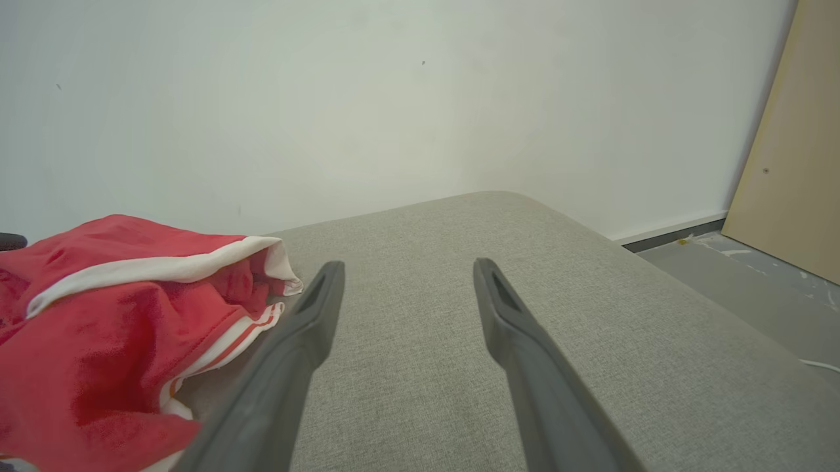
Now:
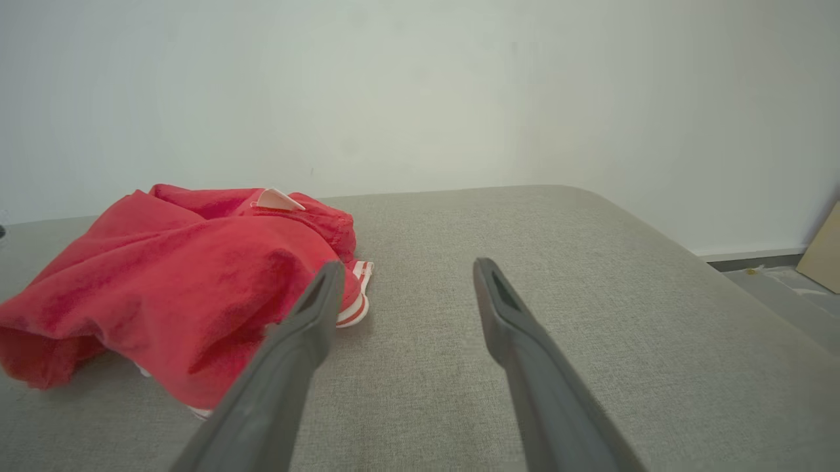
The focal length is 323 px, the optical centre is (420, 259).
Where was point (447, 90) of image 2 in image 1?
[365, 111]
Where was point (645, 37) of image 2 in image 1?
[545, 41]
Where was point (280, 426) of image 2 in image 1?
on the gripper
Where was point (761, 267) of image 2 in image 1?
[691, 236]
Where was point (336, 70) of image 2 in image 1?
[246, 104]
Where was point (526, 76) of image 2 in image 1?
[440, 89]
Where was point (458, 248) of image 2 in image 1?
[381, 275]
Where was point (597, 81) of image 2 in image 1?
[508, 87]
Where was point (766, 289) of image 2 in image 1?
[698, 257]
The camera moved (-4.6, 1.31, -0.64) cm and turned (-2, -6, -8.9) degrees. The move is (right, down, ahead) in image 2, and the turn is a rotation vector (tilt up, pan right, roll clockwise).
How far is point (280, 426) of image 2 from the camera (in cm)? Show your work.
In image 1: it moves with the camera, so can't triangulate
Depth by eye ≈ 6.4 cm
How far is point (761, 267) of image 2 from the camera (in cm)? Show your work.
In image 1: (691, 236)
Lens distortion: too large to triangulate
Depth by eye ≈ 87.0 cm
